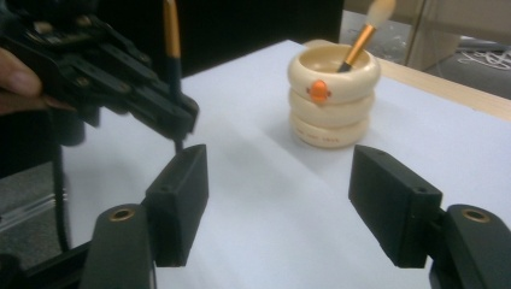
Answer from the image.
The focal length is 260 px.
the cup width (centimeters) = 10
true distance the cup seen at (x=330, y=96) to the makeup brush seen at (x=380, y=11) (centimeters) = 11
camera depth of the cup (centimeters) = 27
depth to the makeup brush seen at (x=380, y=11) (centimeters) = 28
